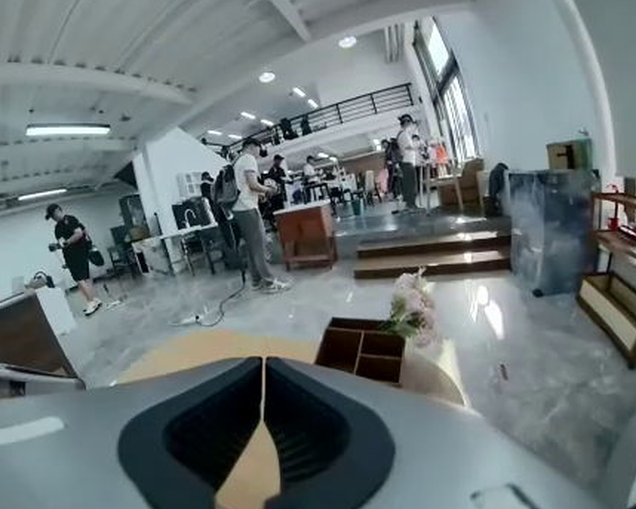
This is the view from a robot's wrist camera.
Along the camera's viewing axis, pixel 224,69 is 2.25 metres out.
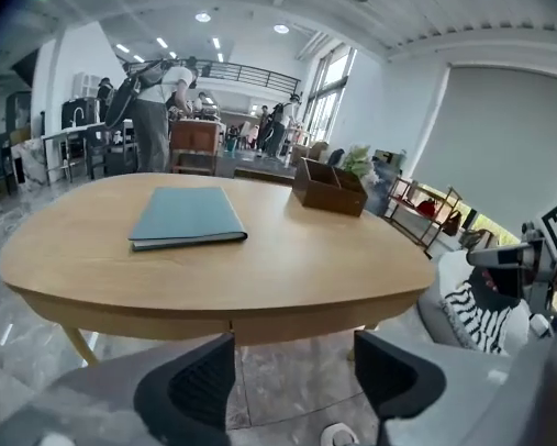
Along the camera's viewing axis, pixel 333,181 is 0.48 metres out.
